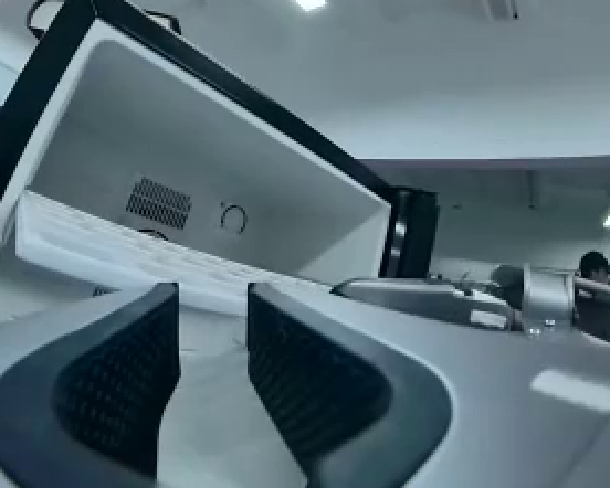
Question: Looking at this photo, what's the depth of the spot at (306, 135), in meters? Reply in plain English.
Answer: Along the camera's viewing axis, the spot at (306, 135) is 0.29 meters out.

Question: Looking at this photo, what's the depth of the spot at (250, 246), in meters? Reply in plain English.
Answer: Along the camera's viewing axis, the spot at (250, 246) is 0.52 meters out.

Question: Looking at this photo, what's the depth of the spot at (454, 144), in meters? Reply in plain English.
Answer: Along the camera's viewing axis, the spot at (454, 144) is 2.63 meters out.

